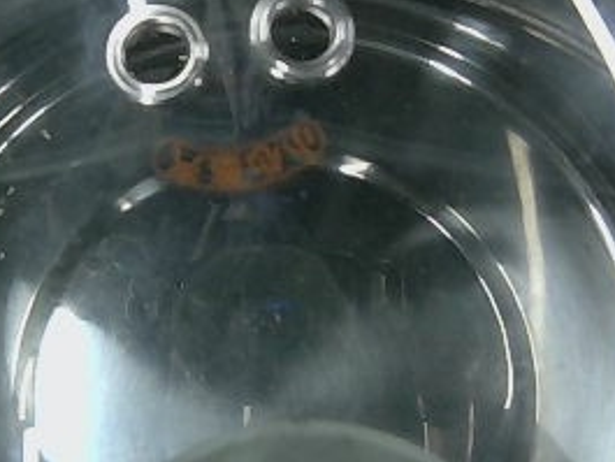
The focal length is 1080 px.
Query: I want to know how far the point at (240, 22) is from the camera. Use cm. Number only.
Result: 20.3
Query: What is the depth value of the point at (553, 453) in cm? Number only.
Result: 28.2
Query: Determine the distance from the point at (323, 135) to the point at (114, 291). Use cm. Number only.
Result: 6.5
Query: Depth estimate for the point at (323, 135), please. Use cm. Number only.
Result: 25.1
